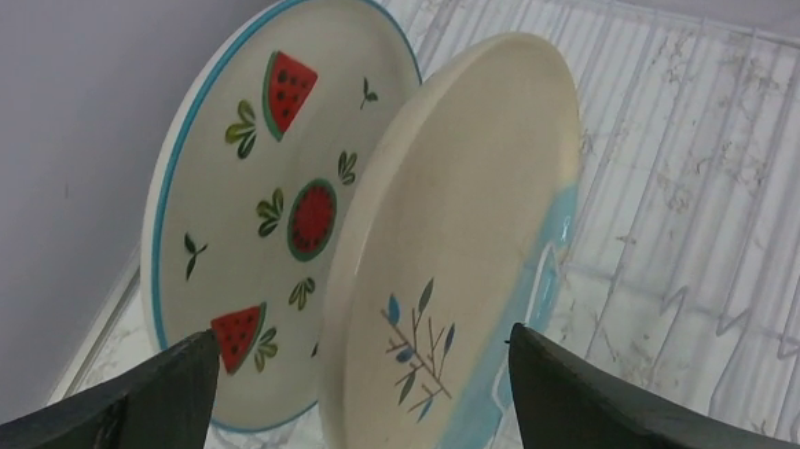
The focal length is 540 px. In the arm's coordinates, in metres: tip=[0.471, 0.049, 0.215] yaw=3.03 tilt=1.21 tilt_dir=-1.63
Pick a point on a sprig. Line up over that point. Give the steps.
Sprig: at (424, 363)
Spot straight below the gripper: (377, 363)
Gap right in the image ≈ 0.013 m
Gap up in the image ≈ 0.006 m
Image right, in the arm's axes = (cos(yaw), sin(yaw)) = (cos(3.03), sin(3.03)) = (-0.994, 0.111)
Image up, in the arm's axes = (-sin(yaw), cos(yaw)) = (-0.111, -0.994)
Move = gap right × image right + gap up × image up = 0.013 × (-0.994, 0.111) + 0.006 × (-0.111, -0.994) = (-0.014, -0.005) m
Target = tip + move = (0.471, 0.049) + (-0.014, -0.005) = (0.457, 0.044) m
Length of the move = √((-0.014)² + (-0.005)²) = 0.015 m
Lined up to begin with (within 0.02 m)? 0.015 < 0.02, so yes
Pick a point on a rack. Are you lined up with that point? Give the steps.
Rack: at (690, 220)
Spot straight below the gripper: (377, 363)
Gap right in the image ≈ 0.178 m
Gap up in the image ≈ 0.110 m
Image right, in the arm's axes = (cos(yaw), sin(yaw)) = (cos(3.03), sin(3.03)) = (-0.994, 0.111)
Image up, in the arm's axes = (-sin(yaw), cos(yaw)) = (-0.111, -0.994)
Move = gap right × image right + gap up × image up = 0.178 × (-0.994, 0.111) + 0.110 × (-0.111, -0.994) = (-0.189, -0.090) m
Target = tip + move = (0.471, 0.049) + (-0.189, -0.090) = (0.282, -0.041) m
Length of the move = √((-0.189)² + (-0.090)²) = 0.209 m
Lined up (within 0.02 m)? 0.209 ≥ 0.02, so no
